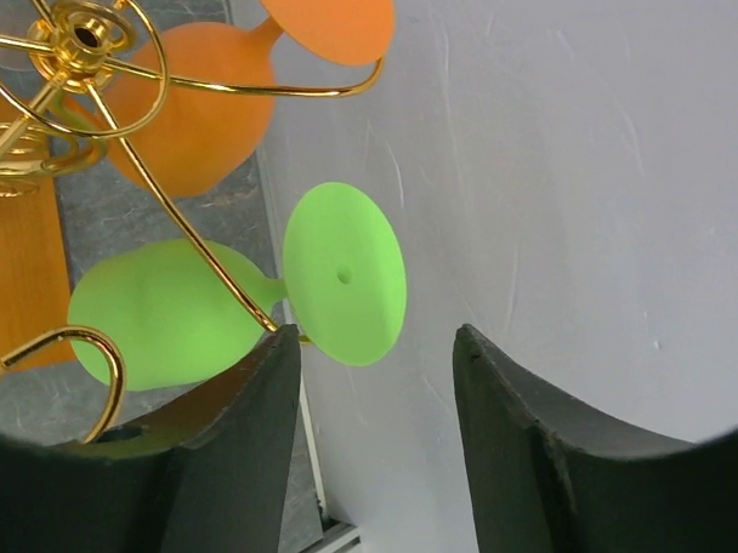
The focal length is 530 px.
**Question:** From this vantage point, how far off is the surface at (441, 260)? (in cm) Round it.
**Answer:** 47 cm

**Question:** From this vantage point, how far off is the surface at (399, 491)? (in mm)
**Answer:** 544 mm

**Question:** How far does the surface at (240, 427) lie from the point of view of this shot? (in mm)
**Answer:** 84 mm

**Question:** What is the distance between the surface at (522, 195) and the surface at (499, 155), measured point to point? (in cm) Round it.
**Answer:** 4 cm

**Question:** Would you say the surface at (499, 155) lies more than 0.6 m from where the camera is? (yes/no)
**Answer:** no

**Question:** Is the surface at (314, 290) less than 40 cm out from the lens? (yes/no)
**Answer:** yes

